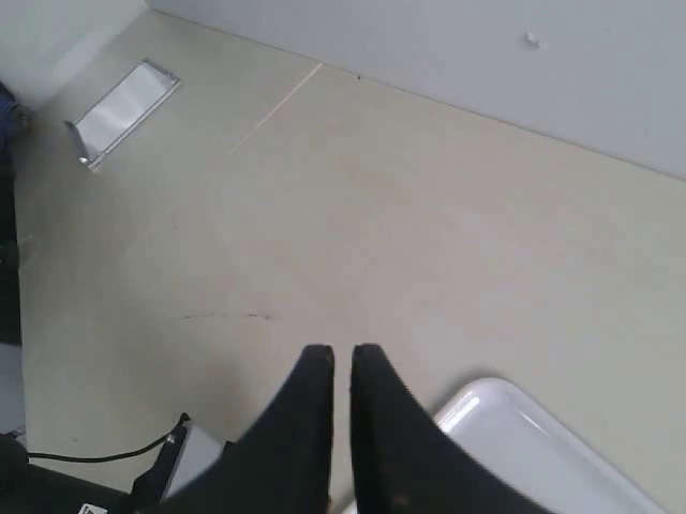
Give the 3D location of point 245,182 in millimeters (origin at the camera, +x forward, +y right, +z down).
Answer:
(808, -146, -81)

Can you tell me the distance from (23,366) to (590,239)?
81.8 cm

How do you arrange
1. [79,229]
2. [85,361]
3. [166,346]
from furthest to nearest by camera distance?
1. [79,229]
2. [85,361]
3. [166,346]

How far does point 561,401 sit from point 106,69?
5.561ft

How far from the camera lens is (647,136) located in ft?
1.423

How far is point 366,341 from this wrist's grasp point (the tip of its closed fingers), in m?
0.395

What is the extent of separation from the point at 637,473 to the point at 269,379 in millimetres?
332

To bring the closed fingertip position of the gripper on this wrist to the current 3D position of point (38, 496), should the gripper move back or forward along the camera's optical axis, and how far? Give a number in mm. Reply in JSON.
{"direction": "forward", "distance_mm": 190}

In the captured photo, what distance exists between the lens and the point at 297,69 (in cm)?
95.5

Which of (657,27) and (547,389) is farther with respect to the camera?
(547,389)

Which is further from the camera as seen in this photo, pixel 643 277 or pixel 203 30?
pixel 203 30

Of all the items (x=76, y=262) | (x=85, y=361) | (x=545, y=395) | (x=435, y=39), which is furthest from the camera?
(x=76, y=262)

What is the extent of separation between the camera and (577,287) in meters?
0.432

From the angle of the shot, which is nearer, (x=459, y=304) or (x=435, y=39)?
(x=459, y=304)

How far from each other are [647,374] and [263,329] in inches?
14.72

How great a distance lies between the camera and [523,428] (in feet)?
1.270

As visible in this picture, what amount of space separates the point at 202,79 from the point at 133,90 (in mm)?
303

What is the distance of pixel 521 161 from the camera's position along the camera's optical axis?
546 millimetres

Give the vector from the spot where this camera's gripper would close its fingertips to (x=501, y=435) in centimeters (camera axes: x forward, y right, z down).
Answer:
(27.2, 11.8, 11.5)

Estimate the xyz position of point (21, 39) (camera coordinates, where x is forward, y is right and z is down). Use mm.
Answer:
(1645, -986, -607)

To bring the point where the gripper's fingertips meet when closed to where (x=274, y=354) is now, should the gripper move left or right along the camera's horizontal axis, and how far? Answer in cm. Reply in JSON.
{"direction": "left", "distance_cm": 7.0}

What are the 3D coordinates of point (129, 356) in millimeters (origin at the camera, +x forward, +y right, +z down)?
(695, -277, 157)

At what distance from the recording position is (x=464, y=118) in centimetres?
63.2

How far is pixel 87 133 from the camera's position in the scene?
4.461 ft

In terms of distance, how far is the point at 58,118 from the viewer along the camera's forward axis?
1619 mm

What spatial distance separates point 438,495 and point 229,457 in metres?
0.029

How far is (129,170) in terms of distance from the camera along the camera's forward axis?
3.546 ft
